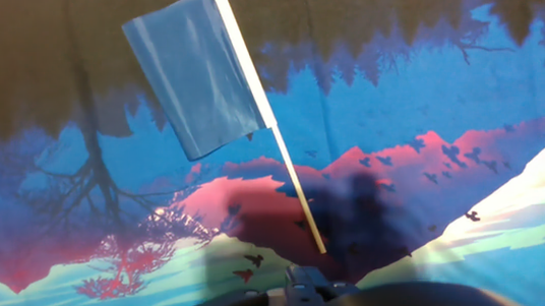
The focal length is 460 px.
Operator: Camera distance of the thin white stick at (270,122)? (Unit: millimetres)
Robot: The camera is separated from the thin white stick at (270,122) by 458 mm.
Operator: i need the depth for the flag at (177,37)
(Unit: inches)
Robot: The depth of the flag at (177,37) is 17.6 in.
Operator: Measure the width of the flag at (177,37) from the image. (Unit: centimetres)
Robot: To grasp the flag at (177,37), the gripper must open about 8.7 cm.
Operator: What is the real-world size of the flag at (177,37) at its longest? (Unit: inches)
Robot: The maximum extent of the flag at (177,37) is roughly 5.6 in.
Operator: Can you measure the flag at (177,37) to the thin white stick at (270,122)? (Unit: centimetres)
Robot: As the crow flies, the flag at (177,37) to the thin white stick at (270,122) is 12.4 cm.
